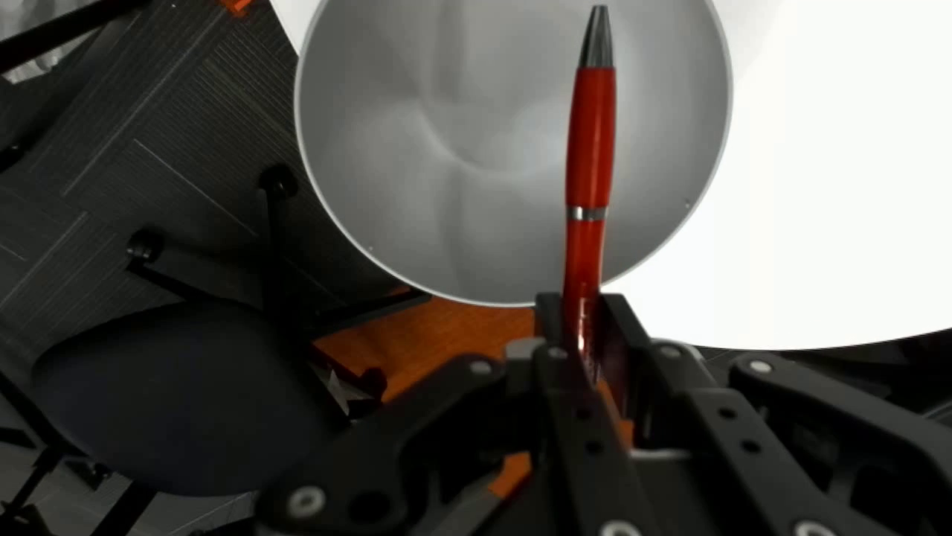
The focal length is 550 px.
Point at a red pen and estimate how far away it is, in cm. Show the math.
Pixel: (590, 162)
Edges: (566, 192), (609, 194)
Apparent size = √((609 − 566)² + (194 − 192)²) = 43 px
Actual size ≈ 1.2 cm
Depth = focal length × actual size / apparent size = 550 × 1.2 / 43 = 15.3 cm
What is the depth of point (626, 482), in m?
0.078
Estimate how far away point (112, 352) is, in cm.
83.9
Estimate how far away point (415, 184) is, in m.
0.279
